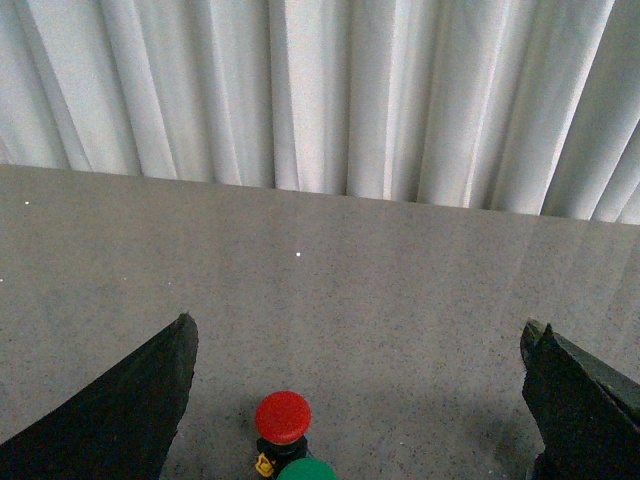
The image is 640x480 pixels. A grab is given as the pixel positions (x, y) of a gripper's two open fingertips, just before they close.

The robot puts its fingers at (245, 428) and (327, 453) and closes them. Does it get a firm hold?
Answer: Yes

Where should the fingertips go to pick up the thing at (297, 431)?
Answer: [[243, 445], [326, 436]]

